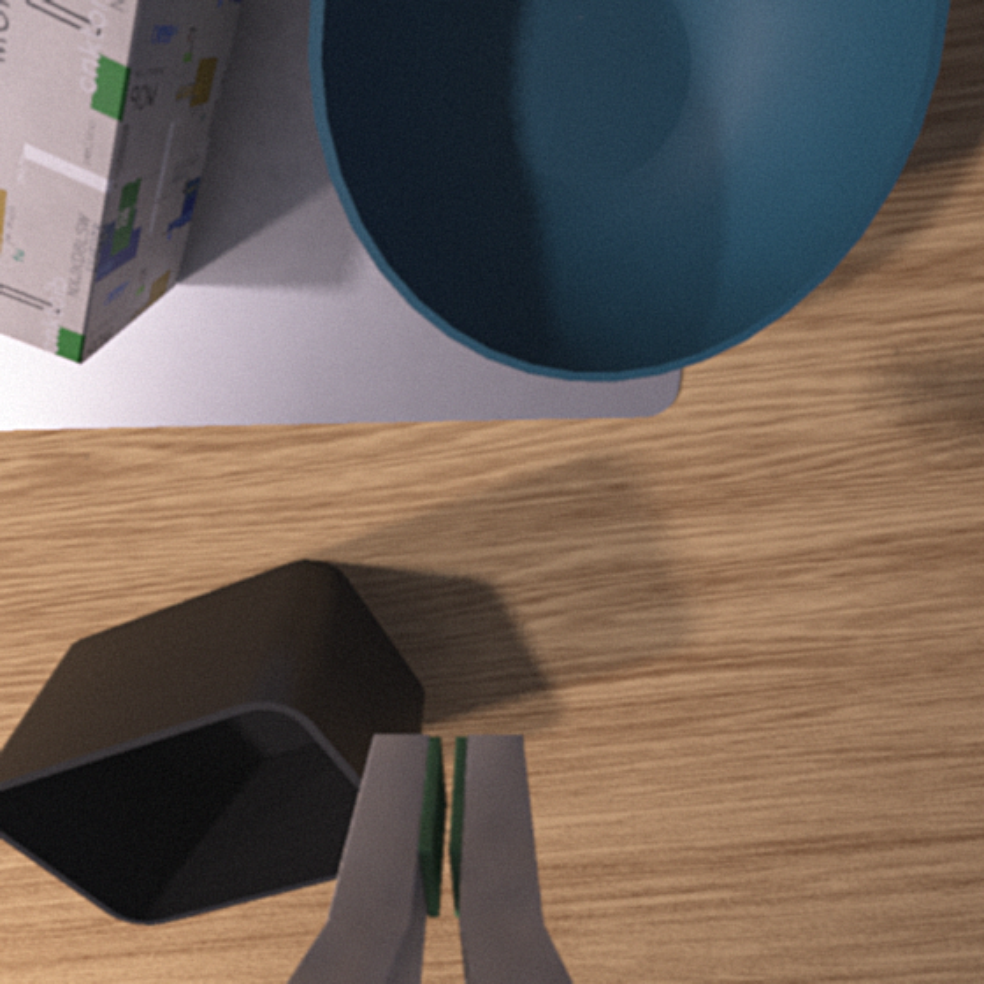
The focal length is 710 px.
from the fingertips, is the bin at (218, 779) under 0.68 m away
Answer yes or no.
Answer:
Yes.
how far do the fingers have to go forward to get to the bowl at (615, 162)
Answer in metres.
Answer:
Around 0.176 m.
how far ahead of the gripper tips is the spot at (382, 21) along its axis
Answer in metres.
Answer:
Around 0.150 m.
Which is closer to the end-of-arm tool, the spot at (584, 816) or the spot at (807, 835)?
Answer:
The spot at (584, 816).
Does the end effector need a leftward or rightward shift to align with the bowl?
Answer:
Right.
